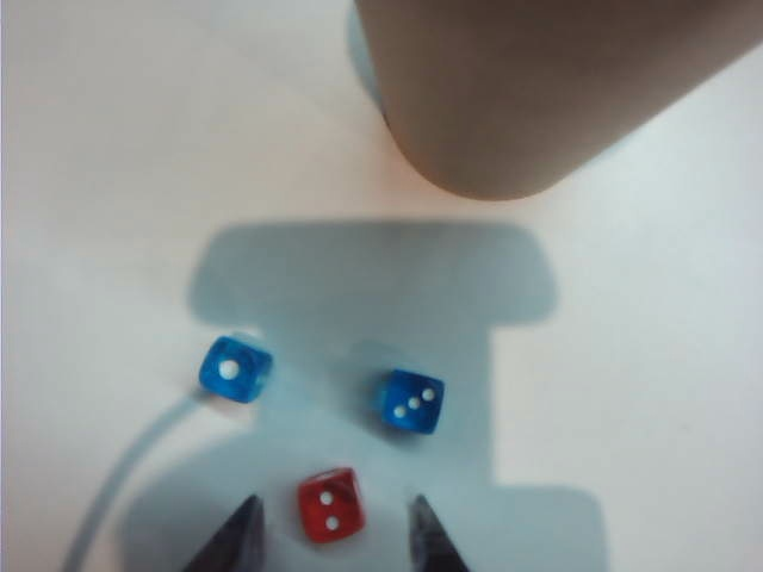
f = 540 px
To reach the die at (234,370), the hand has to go left.
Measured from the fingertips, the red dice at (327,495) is 25 millimetres away.
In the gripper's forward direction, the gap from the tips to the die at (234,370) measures 25 millimetres.
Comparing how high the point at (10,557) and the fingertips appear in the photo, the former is lower.
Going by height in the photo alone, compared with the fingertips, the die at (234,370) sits higher.
